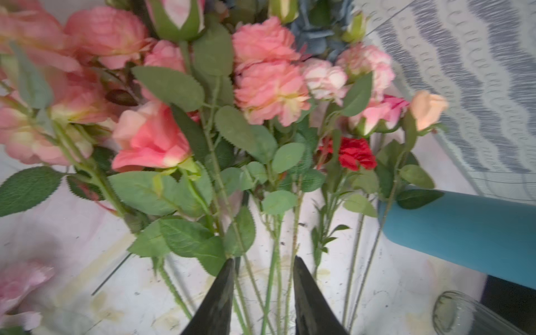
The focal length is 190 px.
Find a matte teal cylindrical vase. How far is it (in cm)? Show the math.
Position in the image: (477, 232)
Edge pixels: (458, 264), (479, 196)
Span in pixels = sqrt((479 - 458)^2 + (264 - 196)^2) = 71 px
Actual span: about 8.6 cm
Distance from the camera = focal length * actual span / span in pixels = 190 * 8.6 / 71 = 23.0 cm
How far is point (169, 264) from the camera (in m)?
0.22
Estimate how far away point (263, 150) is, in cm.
19.4
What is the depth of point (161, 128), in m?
0.14
